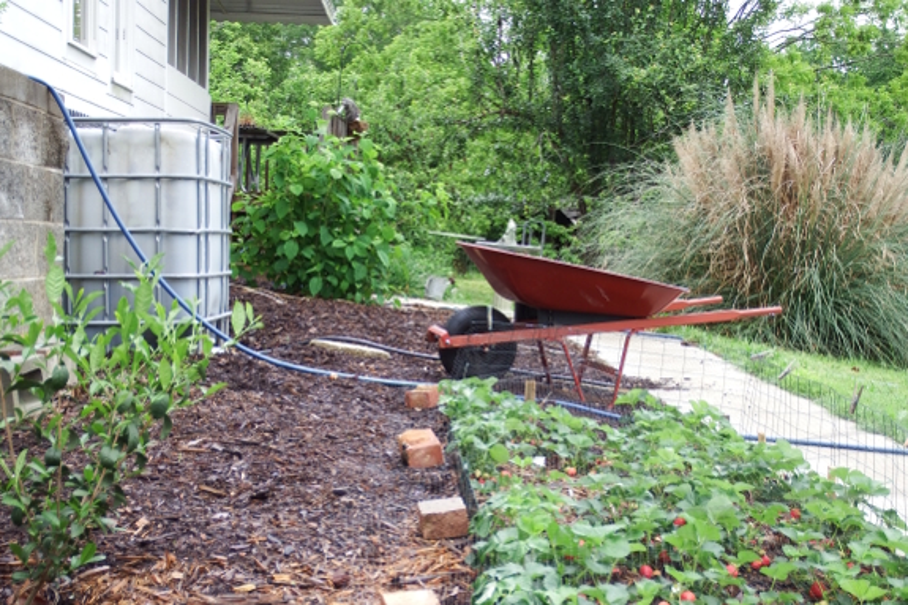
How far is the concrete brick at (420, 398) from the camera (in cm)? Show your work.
Opposite edges: (405, 396), (439, 396)
Physical size ≈ 14.2 cm
Size in the image = 439 − 405 = 34 px
Focal length ≈ 850 px
Distance = focal length × physical size / size in the image = 850 × 14.2 / 34 = 355.0 cm
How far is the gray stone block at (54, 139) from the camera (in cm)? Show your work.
Opposite edges: (52, 116), (52, 168)
Physical size ≈ 21.8 cm
Size in the image = 168 − 116 = 52 px
Distance = focal length × physical size / size in the image = 850 × 21.8 / 52 = 356.3 cm
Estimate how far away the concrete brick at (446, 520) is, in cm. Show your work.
Opposite edges: (418, 518), (469, 518)
Physical size ≈ 13.0 cm
Size in the image = 469 − 418 = 51 px
Distance = focal length × physical size / size in the image = 850 × 13.0 / 51 = 216.7 cm
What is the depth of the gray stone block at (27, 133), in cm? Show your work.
Opposite edges: (24, 106), (24, 164)
Physical size ≈ 22.8 cm
Size in the image = 164 − 106 = 58 px
Distance = focal length × physical size / size in the image = 850 × 22.8 / 58 = 334.1 cm
